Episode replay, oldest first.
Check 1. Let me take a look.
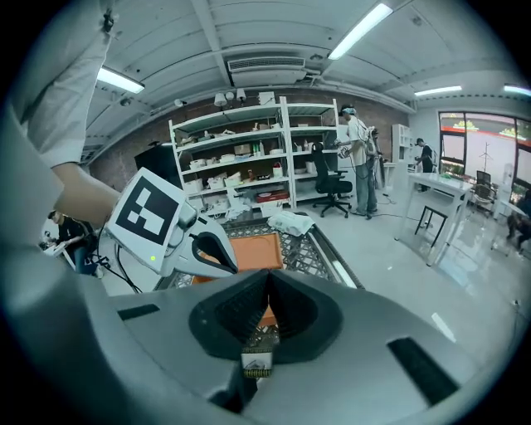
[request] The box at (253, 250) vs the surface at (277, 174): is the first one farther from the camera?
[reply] No.
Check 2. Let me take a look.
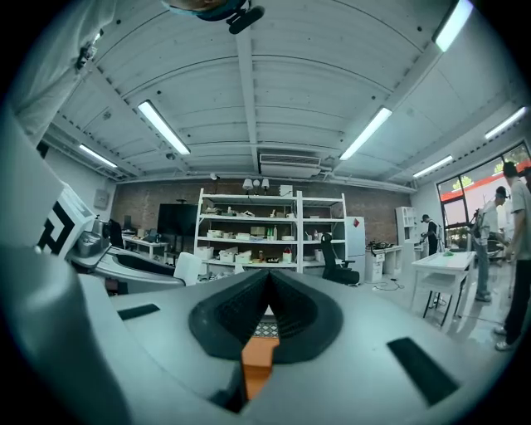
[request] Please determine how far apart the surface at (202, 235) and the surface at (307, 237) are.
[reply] 8.1 ft.
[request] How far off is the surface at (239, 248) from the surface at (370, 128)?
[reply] 10.7 ft.
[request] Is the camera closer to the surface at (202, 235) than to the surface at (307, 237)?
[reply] No.
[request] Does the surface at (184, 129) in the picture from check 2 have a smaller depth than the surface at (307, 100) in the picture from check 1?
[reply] Yes.
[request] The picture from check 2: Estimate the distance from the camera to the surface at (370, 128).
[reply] 4.0 ft.
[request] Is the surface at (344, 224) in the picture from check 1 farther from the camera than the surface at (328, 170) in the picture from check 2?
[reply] No.
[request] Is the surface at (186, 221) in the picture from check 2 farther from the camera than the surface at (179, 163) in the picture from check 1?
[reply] Yes.
